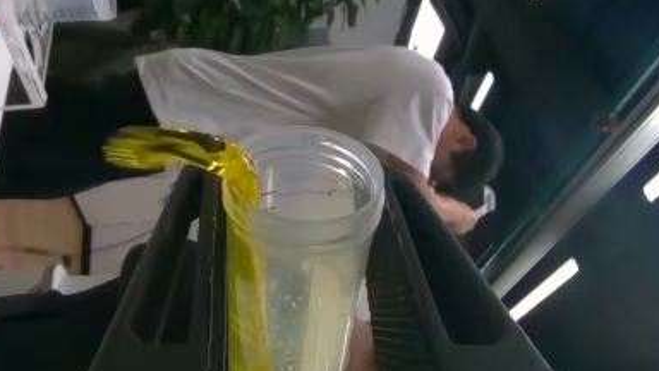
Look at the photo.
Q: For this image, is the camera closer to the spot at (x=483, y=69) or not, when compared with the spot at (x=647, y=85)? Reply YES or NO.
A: NO
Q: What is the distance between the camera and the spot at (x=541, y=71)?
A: approximately 4.66 meters
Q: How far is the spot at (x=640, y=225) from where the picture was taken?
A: approximately 4.06 meters
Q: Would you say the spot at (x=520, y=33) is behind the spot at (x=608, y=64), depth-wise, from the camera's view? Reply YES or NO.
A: YES
